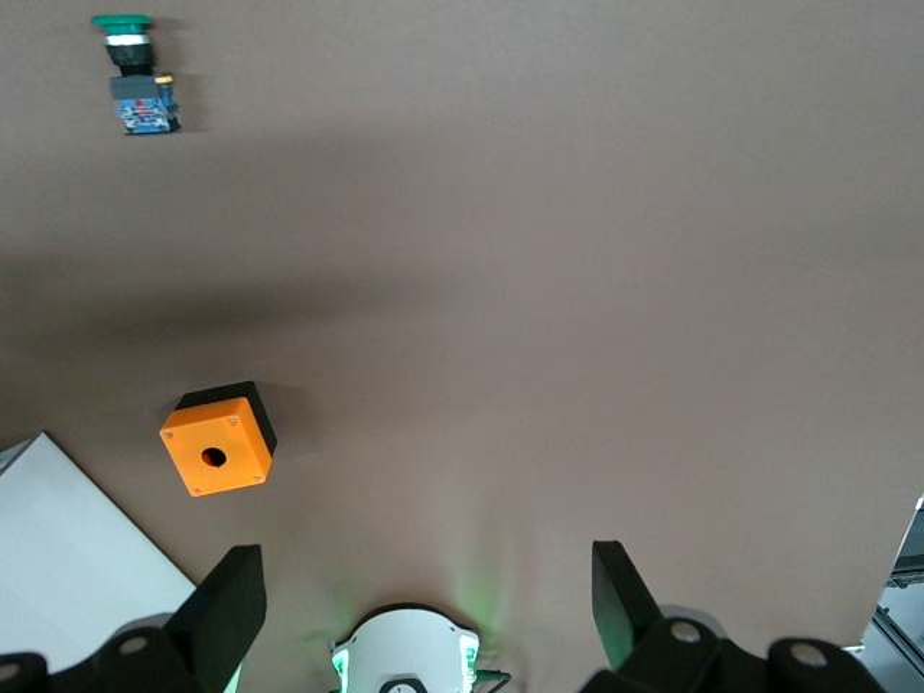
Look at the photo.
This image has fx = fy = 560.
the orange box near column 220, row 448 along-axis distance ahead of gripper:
34.0 centimeters.
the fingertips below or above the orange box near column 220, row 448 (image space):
Below.
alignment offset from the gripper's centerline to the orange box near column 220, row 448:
21.0 centimeters to the left, 7.1 centimeters down.
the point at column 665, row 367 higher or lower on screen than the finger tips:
Higher.
